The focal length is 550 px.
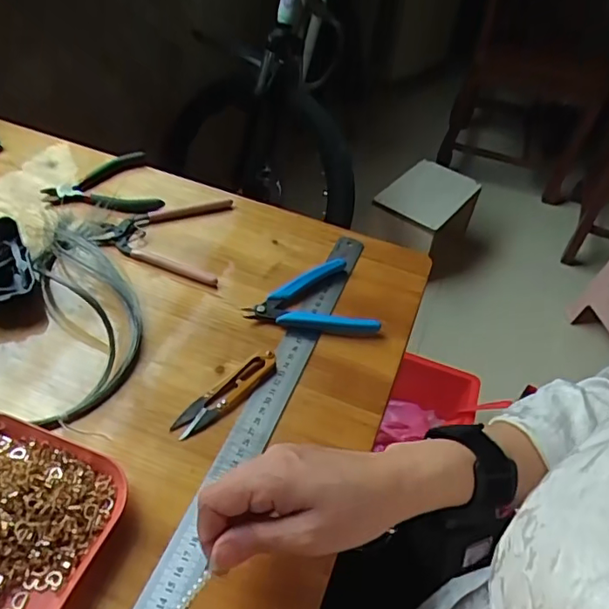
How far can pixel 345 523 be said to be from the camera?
308 mm

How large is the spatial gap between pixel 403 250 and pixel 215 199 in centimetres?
21.7

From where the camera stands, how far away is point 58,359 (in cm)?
45.3

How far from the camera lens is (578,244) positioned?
1601 mm

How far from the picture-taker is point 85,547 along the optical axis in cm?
34.6

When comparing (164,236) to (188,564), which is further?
(164,236)

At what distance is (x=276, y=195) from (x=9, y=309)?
1095 mm

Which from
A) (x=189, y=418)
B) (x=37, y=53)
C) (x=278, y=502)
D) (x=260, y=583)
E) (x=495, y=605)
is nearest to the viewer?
(x=495, y=605)

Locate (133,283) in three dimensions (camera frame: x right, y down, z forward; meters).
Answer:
(-0.160, -0.020, 0.516)

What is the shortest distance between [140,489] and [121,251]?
25.3 cm

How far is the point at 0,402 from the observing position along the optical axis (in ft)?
1.393

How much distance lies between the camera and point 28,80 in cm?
143.1

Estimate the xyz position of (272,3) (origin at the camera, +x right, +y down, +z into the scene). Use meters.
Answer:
(-0.075, -0.705, 1.293)

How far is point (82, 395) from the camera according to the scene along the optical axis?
431mm

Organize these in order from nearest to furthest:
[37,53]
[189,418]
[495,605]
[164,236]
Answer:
[495,605] → [189,418] → [164,236] → [37,53]

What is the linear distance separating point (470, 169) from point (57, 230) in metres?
1.499

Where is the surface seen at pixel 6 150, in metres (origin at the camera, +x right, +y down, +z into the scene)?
(-0.351, -0.182, 0.650)

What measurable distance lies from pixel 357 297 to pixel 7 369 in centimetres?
31.1

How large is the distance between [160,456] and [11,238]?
0.882 feet

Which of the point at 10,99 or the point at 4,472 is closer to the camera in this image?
the point at 4,472

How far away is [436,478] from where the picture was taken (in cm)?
32.9

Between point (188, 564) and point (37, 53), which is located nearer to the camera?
point (188, 564)

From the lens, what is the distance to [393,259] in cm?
58.0
